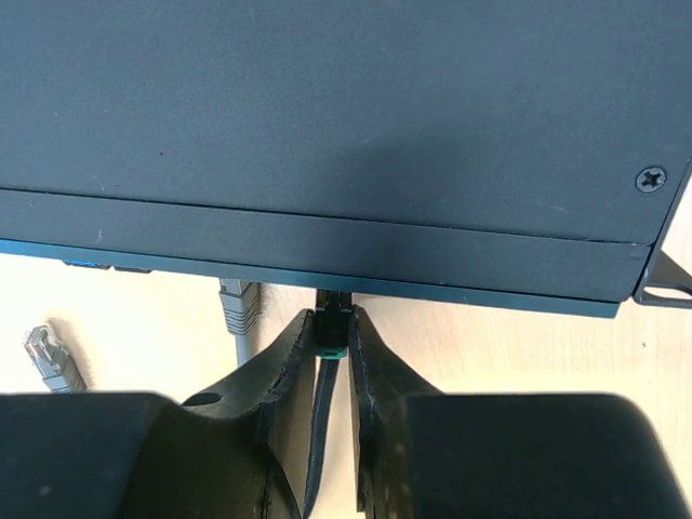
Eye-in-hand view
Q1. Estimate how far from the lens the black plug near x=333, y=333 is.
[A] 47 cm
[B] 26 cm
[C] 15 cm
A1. C

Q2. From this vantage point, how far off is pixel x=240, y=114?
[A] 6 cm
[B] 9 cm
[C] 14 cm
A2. B

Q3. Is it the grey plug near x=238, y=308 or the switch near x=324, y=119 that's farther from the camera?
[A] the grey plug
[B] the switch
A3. A

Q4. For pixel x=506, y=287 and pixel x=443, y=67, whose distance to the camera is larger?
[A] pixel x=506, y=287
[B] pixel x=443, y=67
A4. A

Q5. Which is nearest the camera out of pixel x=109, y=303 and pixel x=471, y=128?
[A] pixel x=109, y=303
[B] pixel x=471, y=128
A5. B

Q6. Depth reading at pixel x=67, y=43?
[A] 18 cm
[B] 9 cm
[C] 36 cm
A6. B

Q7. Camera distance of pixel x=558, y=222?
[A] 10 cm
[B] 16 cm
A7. A

